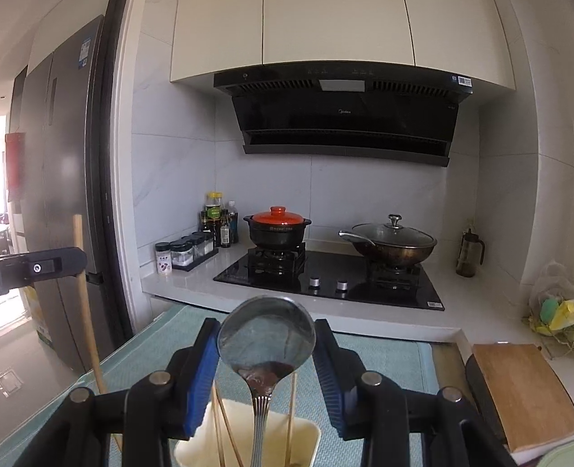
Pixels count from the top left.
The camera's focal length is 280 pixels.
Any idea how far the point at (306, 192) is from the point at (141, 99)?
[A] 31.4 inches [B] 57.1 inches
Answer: A
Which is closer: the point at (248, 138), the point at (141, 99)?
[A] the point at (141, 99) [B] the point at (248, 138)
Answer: A
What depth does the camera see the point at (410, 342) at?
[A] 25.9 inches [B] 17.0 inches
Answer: A
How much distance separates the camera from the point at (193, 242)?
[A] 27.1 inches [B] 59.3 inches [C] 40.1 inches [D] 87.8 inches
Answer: C
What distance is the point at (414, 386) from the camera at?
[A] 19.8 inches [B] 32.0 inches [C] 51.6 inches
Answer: A
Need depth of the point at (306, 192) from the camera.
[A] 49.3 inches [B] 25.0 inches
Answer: A
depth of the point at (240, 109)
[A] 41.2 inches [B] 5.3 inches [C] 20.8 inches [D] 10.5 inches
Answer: A
